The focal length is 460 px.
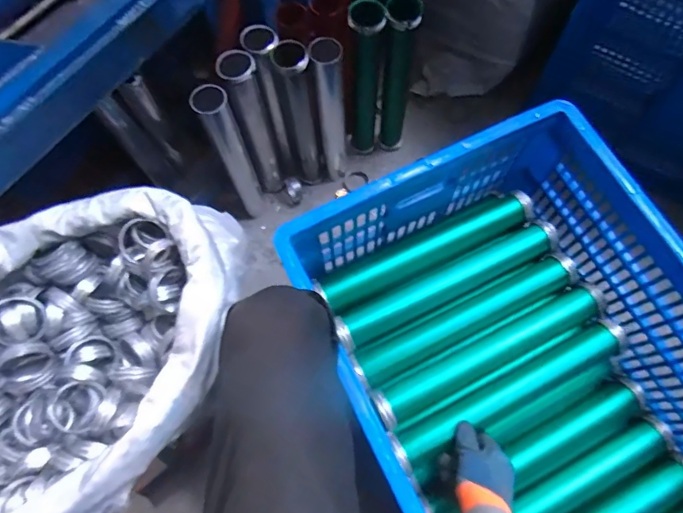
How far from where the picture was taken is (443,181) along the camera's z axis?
0.657m

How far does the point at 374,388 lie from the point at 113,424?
0.317 metres

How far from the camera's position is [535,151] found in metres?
0.705

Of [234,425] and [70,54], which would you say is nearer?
[234,425]

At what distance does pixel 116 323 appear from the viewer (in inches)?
23.16

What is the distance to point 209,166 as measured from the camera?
0.867 meters

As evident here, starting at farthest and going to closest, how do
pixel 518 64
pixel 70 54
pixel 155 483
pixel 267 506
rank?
pixel 518 64
pixel 155 483
pixel 70 54
pixel 267 506

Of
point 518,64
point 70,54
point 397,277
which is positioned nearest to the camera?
point 70,54

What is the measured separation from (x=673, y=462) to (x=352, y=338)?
48.0 centimetres

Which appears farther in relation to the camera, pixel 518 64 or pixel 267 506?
pixel 518 64

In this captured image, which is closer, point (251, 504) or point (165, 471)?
point (251, 504)

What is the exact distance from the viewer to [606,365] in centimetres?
65.8

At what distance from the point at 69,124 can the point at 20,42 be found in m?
0.091

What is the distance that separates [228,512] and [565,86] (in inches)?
37.49

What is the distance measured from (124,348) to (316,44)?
51.6 centimetres

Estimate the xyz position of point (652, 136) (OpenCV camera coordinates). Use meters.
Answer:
(0.629, -0.242, 0.906)

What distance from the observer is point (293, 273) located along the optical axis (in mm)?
565

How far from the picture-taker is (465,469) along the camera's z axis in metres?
0.538

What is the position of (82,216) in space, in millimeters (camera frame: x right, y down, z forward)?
(-306, -48, 548)

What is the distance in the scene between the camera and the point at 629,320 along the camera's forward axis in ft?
2.203

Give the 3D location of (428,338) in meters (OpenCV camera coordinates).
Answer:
(0.125, 0.118, 0.650)

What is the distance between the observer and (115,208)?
54.9cm

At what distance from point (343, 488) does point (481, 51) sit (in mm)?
917
